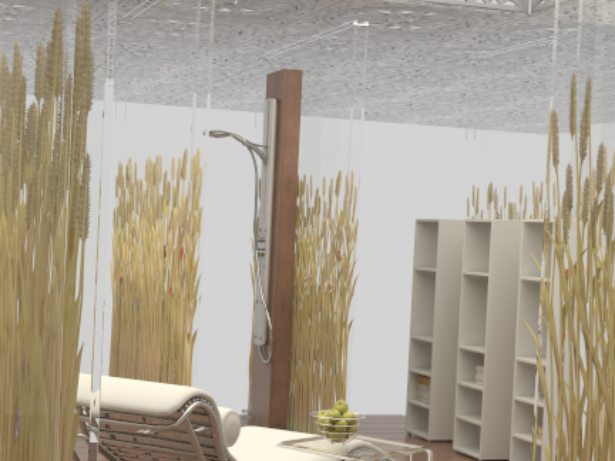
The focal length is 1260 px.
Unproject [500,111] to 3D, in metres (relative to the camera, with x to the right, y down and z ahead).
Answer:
(1.26, -0.78, 8.39)

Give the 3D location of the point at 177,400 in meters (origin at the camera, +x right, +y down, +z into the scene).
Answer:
(-0.41, 0.54, 3.97)

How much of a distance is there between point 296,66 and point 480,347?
2.21 metres

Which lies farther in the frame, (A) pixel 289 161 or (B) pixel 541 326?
(A) pixel 289 161

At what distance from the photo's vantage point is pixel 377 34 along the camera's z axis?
916cm

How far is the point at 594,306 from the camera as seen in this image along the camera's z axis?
2.84 meters

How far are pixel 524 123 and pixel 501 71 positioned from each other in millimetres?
483

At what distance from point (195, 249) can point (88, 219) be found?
397 cm

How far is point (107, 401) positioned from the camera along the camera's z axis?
4052 millimetres

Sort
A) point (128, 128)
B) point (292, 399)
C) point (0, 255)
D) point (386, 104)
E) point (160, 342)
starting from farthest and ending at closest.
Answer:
point (386, 104), point (292, 399), point (128, 128), point (160, 342), point (0, 255)

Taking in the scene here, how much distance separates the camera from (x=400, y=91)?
496 inches

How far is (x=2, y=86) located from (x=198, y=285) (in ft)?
10.2

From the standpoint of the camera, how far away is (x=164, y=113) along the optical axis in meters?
6.60

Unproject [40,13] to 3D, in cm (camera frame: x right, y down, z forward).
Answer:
(-52, -42, 243)

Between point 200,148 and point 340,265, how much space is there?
5.38 ft

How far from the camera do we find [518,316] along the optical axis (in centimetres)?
735

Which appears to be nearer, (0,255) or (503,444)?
(0,255)

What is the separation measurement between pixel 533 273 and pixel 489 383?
0.77 meters

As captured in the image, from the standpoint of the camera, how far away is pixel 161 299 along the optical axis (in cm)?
649

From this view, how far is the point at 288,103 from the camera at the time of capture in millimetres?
8239

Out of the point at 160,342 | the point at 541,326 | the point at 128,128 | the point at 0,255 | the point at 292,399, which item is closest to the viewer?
the point at 0,255

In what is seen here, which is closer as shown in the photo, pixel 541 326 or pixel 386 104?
pixel 541 326

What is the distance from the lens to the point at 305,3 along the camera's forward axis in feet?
26.4
